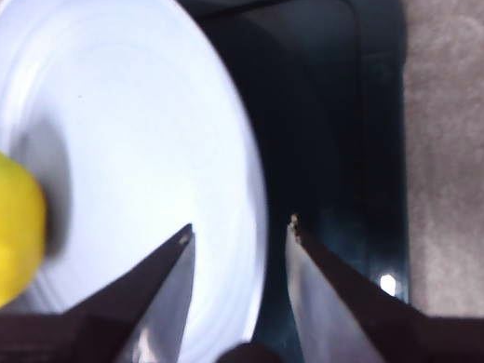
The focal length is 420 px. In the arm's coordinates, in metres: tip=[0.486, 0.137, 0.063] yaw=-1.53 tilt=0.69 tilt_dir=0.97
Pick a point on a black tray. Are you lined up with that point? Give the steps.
Black tray: at (307, 33)
Going straight down, the gripper lands at: (255, 250)
Gap right in the image ≈ 0.007 m
Gap up in the image ≈ 0.071 m
Image right, in the arm's axes = (cos(yaw), sin(yaw)) = (cos(-1.53), sin(-1.53)) = (0.041, -0.999)
Image up, in the arm's axes = (-sin(yaw), cos(yaw)) = (0.999, 0.041)
Move = gap right × image right + gap up × image up = 0.007 × (0.041, -0.999) + 0.071 × (0.999, 0.041) = (0.071, -0.004) m
Target = tip + move = (0.486, 0.137) + (0.071, -0.004) = (0.557, 0.133) m
Distance to move = √(0.071² + (-0.004)²) = 0.071 m
Lined up (within 0.02 m)? 0.071 ≥ 0.02, so no
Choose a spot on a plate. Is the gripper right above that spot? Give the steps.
Plate: at (97, 85)
Going straight down, the gripper lands at: (255, 250)
Gap right in the image ≈ -0.094 m
Gap up in the image ≈ 0.061 m
Image right, in the arm's axes = (cos(yaw), sin(yaw)) = (cos(-1.53), sin(-1.53)) = (0.041, -0.999)
Image up, in the arm's axes = (-sin(yaw), cos(yaw)) = (0.999, 0.041)
Move = gap right × image right + gap up × image up = -0.094 × (0.041, -0.999) + 0.061 × (0.999, 0.041) = (0.057, 0.096) m
Target = tip + move = (0.486, 0.137) + (0.057, 0.096) = (0.543, 0.233) m
Distance to move = √(0.057² + 0.096²) = 0.112 m
Lined up (within 0.02 m)? 0.112 ≥ 0.02, so no
